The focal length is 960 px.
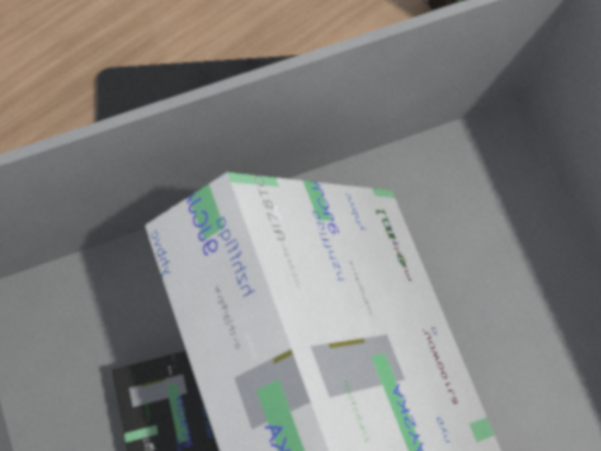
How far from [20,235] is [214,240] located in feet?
0.503

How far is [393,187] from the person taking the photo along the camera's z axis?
640 millimetres

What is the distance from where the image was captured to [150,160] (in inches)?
20.82

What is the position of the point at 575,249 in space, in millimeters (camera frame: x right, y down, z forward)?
(181, 16, 628)

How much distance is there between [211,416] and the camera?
46.8cm

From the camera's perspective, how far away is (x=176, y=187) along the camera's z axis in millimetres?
582

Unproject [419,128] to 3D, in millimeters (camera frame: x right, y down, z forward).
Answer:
(80, -65, 642)

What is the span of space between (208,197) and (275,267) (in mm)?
49

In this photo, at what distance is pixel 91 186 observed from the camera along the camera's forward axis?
53.3 cm

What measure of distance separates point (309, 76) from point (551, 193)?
8.77 inches

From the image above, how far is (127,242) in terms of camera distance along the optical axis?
2.065 ft

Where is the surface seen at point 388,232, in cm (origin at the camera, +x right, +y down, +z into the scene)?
(5.2, 0.4, 57.2)

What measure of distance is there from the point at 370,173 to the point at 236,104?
0.548ft

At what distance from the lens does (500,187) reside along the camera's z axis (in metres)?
0.640

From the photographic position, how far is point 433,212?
635 millimetres

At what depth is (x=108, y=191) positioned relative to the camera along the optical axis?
21.62 inches
